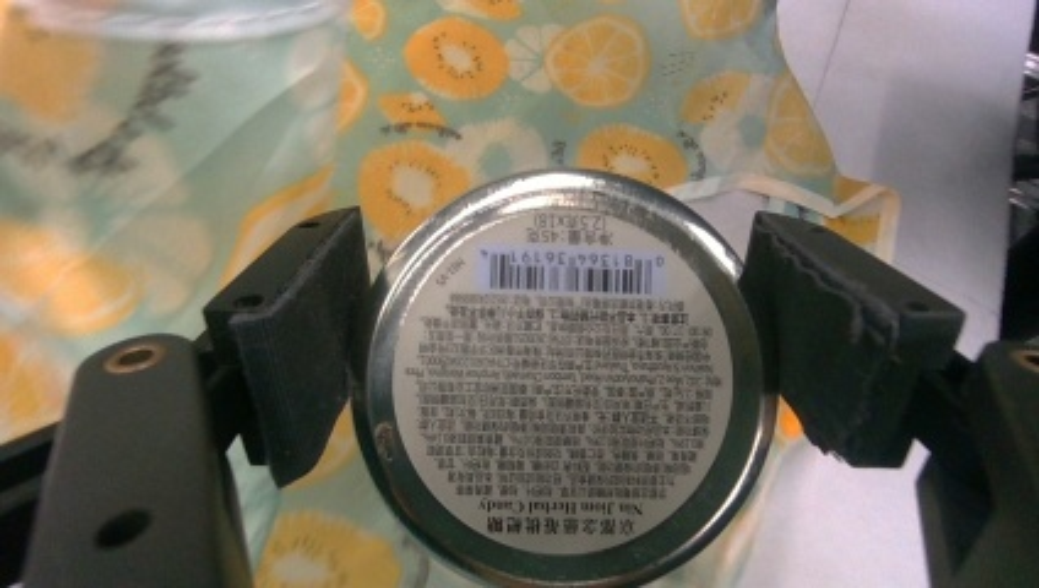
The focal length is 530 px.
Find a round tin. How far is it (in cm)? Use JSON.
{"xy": [564, 407], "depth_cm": 7.9}
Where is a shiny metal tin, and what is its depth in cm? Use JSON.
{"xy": [608, 194], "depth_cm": 8.4}
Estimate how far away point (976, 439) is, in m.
0.06
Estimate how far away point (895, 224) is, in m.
0.22
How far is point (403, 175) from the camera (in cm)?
21.7
